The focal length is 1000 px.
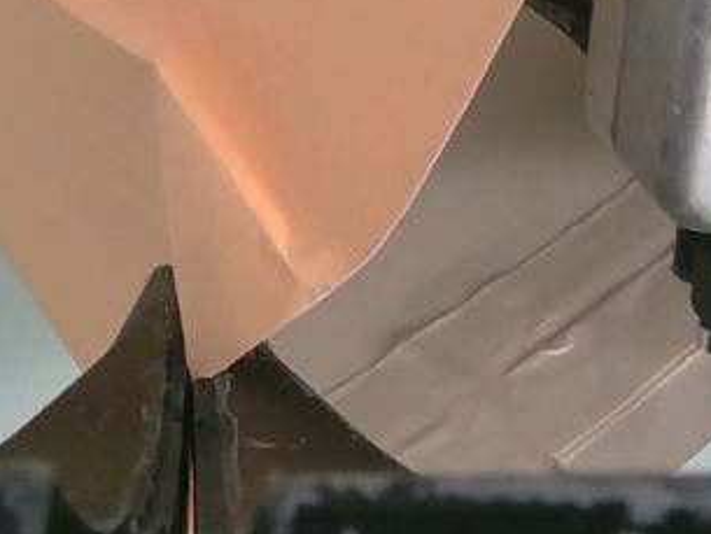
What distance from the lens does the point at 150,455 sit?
0.081 m

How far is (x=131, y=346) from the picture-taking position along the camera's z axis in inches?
4.31

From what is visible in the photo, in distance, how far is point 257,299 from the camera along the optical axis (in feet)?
0.353

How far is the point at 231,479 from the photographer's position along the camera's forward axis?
77 mm

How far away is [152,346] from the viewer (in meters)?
0.110

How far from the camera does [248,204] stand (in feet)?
0.366

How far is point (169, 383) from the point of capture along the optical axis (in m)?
0.100

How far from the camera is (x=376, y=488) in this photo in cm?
3.5

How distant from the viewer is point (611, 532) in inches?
1.37
